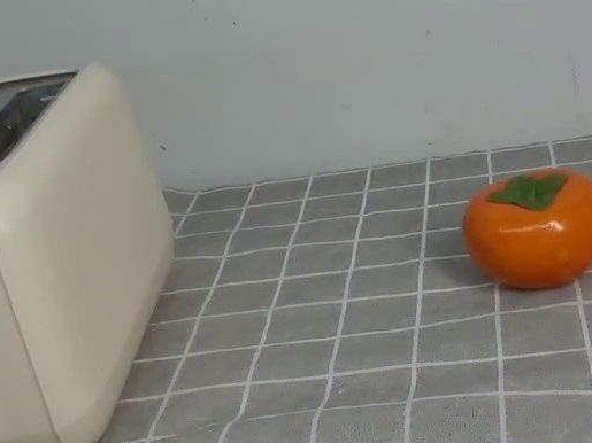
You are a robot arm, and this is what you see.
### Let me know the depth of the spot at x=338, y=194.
Its depth is about 32.3 in.

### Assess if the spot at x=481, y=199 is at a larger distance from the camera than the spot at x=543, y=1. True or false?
False.

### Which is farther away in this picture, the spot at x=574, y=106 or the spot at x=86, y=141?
That would be the spot at x=574, y=106.

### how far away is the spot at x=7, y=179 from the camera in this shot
The camera is 20.5 in from the spot at x=7, y=179.

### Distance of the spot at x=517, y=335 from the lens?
The spot at x=517, y=335 sits about 23.4 in away.

